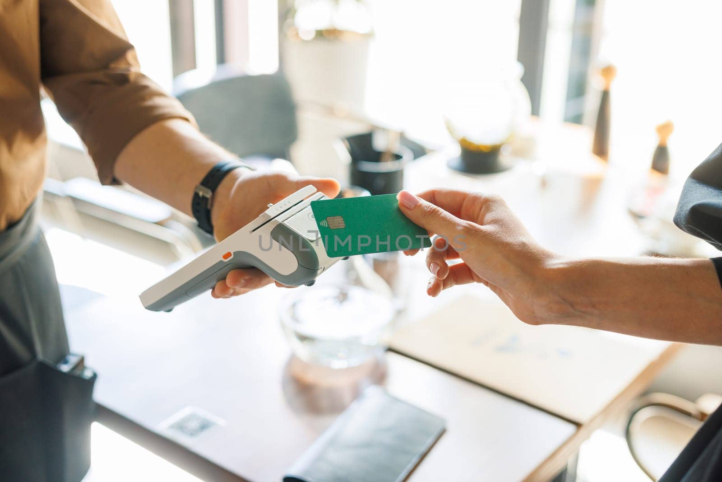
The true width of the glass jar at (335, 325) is 10.8 centimeters.
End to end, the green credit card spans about 9.1 centimeters.
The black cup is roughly 8.6 centimeters across.
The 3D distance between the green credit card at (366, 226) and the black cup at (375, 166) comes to 44.6 centimeters.
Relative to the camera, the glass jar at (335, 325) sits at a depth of 104.0 centimeters.
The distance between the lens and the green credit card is 86.3 centimeters.
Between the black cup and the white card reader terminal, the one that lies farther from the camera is the black cup.
